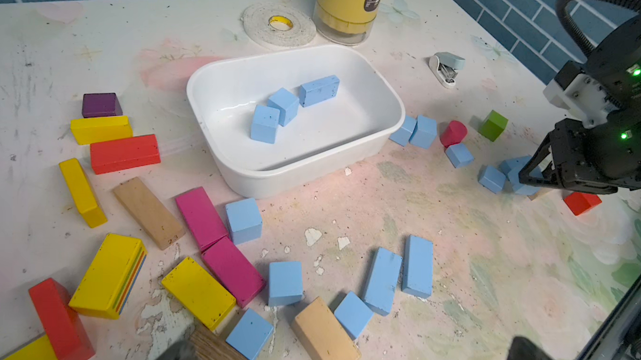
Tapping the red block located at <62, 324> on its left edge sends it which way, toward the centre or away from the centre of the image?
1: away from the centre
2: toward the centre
2: toward the centre
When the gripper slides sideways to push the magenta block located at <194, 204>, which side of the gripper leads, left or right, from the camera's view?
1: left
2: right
1: left
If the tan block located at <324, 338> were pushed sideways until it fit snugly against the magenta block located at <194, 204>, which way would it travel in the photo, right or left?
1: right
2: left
2: left
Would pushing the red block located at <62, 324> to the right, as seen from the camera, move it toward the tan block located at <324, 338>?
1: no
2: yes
2: yes
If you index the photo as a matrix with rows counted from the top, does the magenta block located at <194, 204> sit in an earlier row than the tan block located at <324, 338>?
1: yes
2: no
1: yes
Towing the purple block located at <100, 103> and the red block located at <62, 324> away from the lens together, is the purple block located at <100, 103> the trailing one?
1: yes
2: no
2: no
